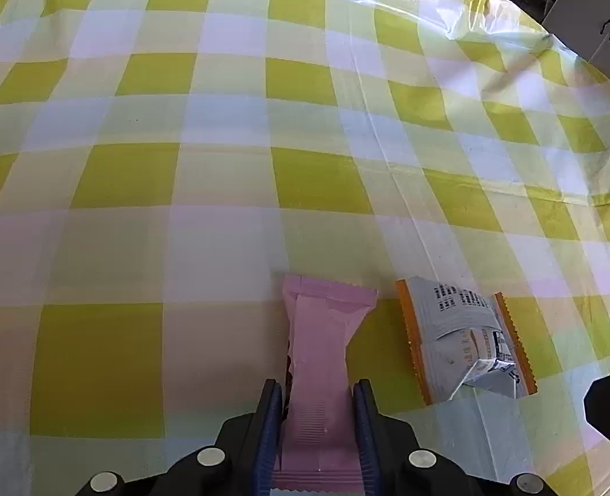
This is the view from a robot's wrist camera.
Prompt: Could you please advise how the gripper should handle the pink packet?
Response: Grip it gently by its sides

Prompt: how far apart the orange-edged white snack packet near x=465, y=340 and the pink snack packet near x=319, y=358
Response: 2.4 inches.

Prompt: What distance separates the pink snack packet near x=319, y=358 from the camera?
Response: 4.9 inches.

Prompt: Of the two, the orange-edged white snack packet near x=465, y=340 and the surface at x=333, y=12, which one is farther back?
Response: The surface at x=333, y=12.

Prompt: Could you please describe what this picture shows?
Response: A black gripper is positioned around a pink packet on a checked tablecloth, with a grey packet with orange ends lying to the right.

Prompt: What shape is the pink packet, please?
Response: Long and narrow, roughly rectangular

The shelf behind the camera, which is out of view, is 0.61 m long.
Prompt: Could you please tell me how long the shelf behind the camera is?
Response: The shelf behind the camera is 0.61 m long.

